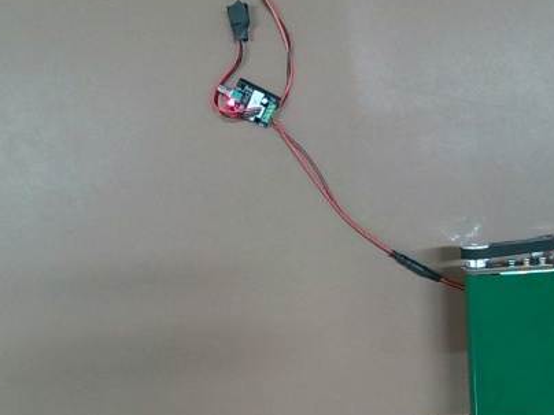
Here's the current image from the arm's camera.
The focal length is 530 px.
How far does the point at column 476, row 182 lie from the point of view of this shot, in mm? Somewhere near 558 mm.
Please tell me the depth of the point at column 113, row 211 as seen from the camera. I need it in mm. I'd estimate 595 mm.
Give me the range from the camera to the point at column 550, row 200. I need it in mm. 552 mm, roughly.
